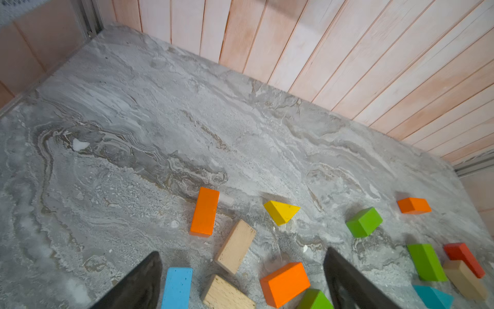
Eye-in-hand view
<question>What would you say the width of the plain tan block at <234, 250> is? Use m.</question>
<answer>0.032</answer>
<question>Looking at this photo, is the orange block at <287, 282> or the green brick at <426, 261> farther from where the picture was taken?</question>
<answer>green brick</answer>
